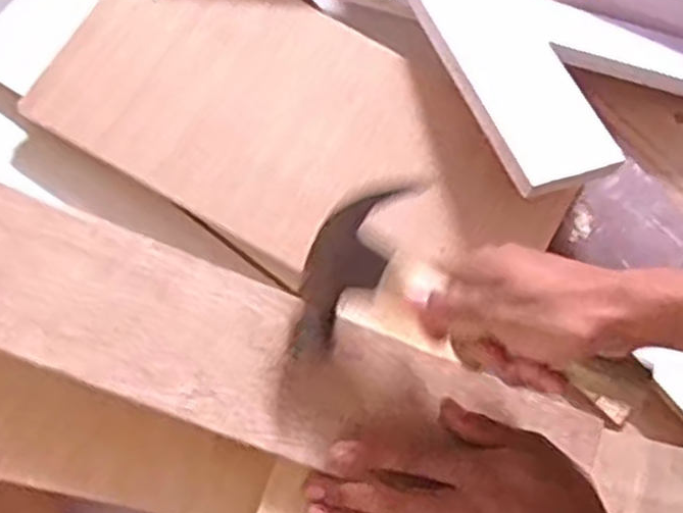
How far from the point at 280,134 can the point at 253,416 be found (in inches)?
9.00

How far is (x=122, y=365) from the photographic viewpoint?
20.00 inches

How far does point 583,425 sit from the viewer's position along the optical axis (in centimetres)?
54.6

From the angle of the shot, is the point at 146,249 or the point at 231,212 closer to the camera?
the point at 146,249

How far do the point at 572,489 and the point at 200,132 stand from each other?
1.214ft

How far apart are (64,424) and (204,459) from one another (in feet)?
0.300

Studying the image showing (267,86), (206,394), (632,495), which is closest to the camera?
(206,394)

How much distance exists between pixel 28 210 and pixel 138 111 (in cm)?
14.0

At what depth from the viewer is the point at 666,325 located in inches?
16.61

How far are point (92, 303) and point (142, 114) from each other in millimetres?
175

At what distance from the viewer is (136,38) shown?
0.634m

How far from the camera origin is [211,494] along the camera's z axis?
1.743 ft

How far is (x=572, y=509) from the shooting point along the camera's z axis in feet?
1.620

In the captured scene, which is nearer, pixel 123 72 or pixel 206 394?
pixel 206 394

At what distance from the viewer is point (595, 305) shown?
43.1 centimetres

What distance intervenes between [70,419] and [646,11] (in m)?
0.551

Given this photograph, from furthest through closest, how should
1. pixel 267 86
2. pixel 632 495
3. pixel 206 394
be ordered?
pixel 267 86, pixel 632 495, pixel 206 394

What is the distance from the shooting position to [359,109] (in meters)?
0.630

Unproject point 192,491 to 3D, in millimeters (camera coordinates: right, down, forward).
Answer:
(-95, 150, 530)

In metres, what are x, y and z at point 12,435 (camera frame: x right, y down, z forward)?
(-0.206, 0.113, 0.527)

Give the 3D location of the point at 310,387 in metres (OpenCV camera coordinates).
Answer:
(-0.019, 0.083, 0.522)

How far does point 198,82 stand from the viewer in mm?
631
